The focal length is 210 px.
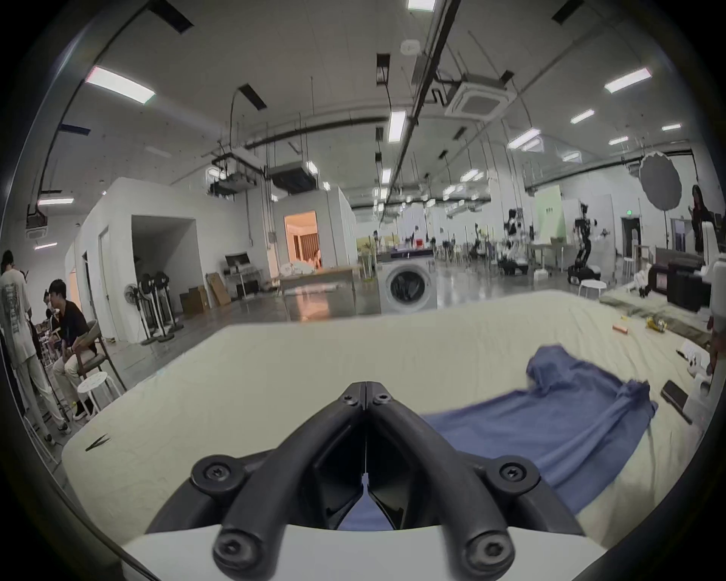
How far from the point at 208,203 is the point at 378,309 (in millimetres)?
5360

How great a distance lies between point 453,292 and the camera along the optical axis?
3.577 m

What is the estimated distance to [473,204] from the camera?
24.419ft

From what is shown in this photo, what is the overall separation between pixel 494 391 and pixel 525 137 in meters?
6.105

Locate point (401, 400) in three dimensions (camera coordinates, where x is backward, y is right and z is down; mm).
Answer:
(-423, 83, 238)

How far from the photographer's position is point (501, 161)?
5367 millimetres

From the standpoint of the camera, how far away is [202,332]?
279.8 cm

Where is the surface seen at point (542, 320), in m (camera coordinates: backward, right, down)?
(-0.646, 0.700, 0.116)

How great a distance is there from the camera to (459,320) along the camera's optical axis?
2.704ft

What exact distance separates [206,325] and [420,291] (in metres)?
3.620

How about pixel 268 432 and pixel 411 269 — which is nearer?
pixel 268 432

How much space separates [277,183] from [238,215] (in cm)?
174.3

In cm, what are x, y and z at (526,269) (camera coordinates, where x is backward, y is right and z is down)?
(-399.8, 376.3, -50.5)

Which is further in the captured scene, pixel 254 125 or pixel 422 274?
pixel 254 125

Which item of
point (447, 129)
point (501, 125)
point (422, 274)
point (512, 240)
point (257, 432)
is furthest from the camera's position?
point (447, 129)

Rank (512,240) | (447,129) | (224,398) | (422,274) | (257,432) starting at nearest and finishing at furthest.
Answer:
1. (257,432)
2. (224,398)
3. (422,274)
4. (512,240)
5. (447,129)

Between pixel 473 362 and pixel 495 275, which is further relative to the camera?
pixel 495 275

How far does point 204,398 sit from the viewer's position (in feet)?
1.402

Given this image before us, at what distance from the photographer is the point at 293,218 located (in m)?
6.950

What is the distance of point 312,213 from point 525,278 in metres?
6.500

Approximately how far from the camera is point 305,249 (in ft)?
24.146

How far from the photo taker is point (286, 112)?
4409 millimetres

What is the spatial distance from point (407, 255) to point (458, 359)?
1598 millimetres
